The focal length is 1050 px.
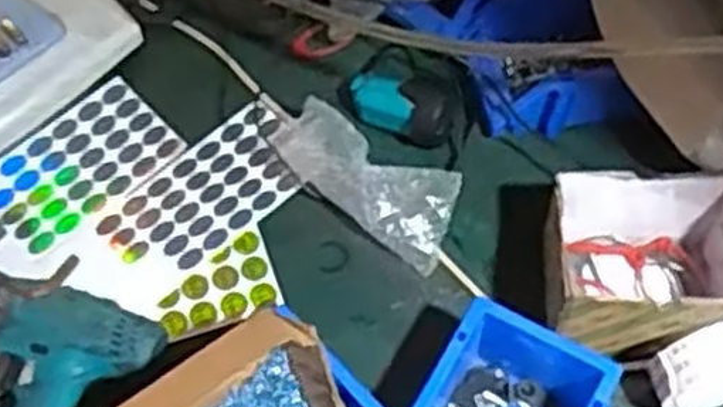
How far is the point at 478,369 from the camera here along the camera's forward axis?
2.551 feet

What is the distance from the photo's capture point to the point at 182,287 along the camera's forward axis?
82.9 centimetres

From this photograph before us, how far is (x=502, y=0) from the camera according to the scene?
3.008ft

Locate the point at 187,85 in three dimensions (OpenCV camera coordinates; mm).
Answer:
(-151, -102, 927)

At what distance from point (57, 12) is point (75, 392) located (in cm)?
34.8

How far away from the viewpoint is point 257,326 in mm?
683

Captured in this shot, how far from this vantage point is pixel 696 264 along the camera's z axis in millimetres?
858

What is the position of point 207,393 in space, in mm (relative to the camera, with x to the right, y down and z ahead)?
(-94, 117, 642)

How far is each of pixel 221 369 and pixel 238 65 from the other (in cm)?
35.2

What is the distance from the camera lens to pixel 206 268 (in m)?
0.84

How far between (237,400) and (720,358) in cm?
33.3

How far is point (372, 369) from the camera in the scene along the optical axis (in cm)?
82.0

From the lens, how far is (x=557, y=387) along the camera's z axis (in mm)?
764

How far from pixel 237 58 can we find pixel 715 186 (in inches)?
16.52

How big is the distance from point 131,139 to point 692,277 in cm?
48.0

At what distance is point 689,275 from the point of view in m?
0.83

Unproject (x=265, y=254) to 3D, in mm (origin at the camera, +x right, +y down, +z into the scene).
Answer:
(-77, 42, 850)

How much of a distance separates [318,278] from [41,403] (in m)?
0.23
